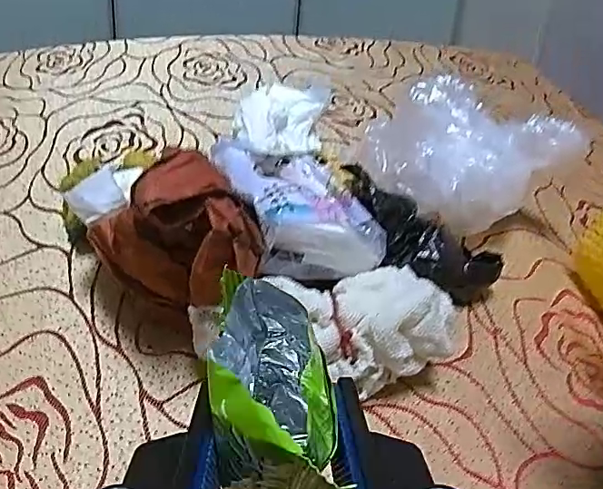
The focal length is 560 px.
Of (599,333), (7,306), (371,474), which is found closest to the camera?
(371,474)

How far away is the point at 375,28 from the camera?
1.116m

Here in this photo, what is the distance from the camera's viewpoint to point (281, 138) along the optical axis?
269mm

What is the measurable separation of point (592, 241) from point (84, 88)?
375mm

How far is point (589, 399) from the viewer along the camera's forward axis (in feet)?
0.715

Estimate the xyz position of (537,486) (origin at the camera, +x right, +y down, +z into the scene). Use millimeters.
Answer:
(90, 90, 184)

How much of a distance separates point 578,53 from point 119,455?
1105mm

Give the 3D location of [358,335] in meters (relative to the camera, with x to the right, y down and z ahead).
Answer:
(0.020, 0.032, 0.196)

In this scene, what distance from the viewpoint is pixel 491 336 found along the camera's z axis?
0.798 feet

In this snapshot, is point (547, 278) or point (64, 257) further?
point (547, 278)

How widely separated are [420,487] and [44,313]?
20.0cm

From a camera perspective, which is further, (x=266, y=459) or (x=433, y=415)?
(x=433, y=415)

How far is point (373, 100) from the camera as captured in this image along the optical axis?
42.4 centimetres

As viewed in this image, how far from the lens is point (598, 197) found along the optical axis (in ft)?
1.158

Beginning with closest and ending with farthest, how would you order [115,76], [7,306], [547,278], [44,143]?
[7,306] → [547,278] → [44,143] → [115,76]

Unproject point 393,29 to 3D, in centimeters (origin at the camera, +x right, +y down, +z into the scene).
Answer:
(20.0, -46.0, 112.9)

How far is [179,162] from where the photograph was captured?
0.561 ft

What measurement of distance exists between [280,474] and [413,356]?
0.123 meters

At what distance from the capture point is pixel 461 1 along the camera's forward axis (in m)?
1.127

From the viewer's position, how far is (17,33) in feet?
2.903

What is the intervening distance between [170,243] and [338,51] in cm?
38.9

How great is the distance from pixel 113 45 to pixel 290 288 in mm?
384

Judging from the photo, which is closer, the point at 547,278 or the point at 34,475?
the point at 34,475
